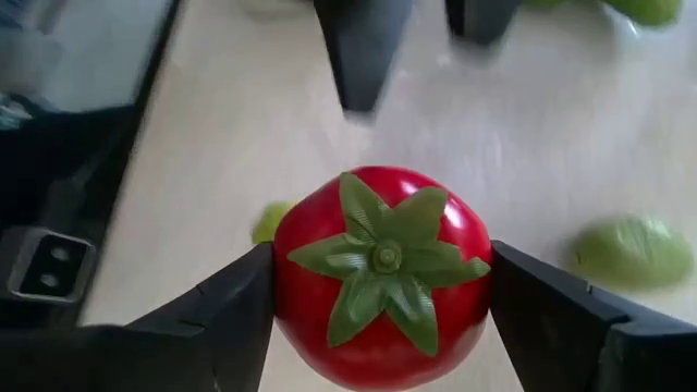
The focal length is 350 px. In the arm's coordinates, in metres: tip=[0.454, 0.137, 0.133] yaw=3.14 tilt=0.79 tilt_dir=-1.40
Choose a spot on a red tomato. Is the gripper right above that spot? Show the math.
Red tomato: pixel (376, 277)
Going straight down, the gripper lands at: (388, 256)
Error right in the picture ~ -0.002 m
Error up in the picture ~ -0.009 m
Picture right, in the arm's axes = (cos(yaw), sin(yaw)) = (cos(3.14), sin(3.14)) = (-1.000, 0.002)
Picture up, in the arm's axes = (-sin(yaw), cos(yaw)) = (-0.002, -1.000)
Move = error right * picture right + error up * picture up = -0.002 * (-1.000, 0.002) + (-0.009) * (-0.002, -1.000) = (0.002, 0.009) m
Goal = tip + move = (0.454, 0.137) + (0.002, 0.009) = (0.456, 0.146) m
Distance to move = sqrt(0.002**2 + 0.009**2) = 0.009 m
Lined up (within 0.02 m)? 0.009 < 0.02, so yes
